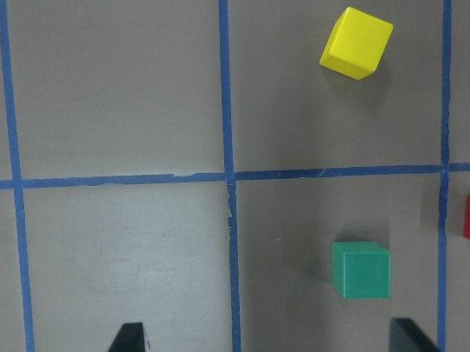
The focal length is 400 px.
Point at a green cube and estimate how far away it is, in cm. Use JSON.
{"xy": [360, 262], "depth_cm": 41.1}
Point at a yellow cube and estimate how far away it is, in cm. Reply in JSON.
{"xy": [360, 36], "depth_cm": 38.8}
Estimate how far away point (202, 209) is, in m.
0.46
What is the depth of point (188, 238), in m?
0.46
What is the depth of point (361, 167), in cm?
45.2
